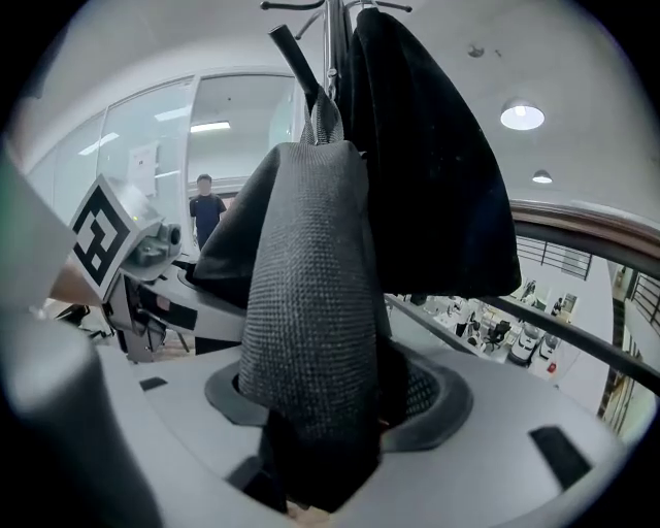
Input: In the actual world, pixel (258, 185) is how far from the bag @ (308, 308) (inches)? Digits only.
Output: 3.5
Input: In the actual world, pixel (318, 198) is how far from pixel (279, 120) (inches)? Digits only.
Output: 66.2
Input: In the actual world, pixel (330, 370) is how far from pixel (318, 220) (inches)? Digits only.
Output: 2.4
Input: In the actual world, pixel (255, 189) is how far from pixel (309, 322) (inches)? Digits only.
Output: 3.6
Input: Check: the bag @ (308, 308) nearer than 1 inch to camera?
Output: no
